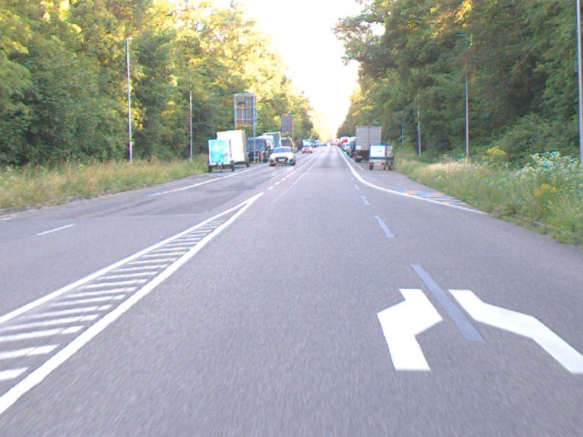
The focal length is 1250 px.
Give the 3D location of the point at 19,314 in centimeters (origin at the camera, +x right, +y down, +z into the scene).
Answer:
(-263, 88, 1234)

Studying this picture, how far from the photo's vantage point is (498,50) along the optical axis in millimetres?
75903

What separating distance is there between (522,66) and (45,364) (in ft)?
222

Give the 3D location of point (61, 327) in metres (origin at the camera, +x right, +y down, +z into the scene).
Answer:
(-2.02, 0.91, 11.18)

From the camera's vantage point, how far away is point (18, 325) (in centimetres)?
1145

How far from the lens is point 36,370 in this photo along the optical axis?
8.96 meters

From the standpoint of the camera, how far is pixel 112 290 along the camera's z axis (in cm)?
1410

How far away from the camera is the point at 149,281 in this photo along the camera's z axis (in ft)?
49.1

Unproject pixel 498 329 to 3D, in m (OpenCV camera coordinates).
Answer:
(1.84, 0.94, 11.04)

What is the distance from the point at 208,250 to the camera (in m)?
19.3

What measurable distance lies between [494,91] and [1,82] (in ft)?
113

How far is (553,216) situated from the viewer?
2517cm

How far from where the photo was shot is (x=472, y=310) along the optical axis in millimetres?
12466

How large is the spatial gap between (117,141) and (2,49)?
78.7 feet

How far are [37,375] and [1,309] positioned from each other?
410 cm

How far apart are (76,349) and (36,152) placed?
48.7 metres

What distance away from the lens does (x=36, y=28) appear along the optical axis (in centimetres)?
5716

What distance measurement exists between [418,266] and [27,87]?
120 ft
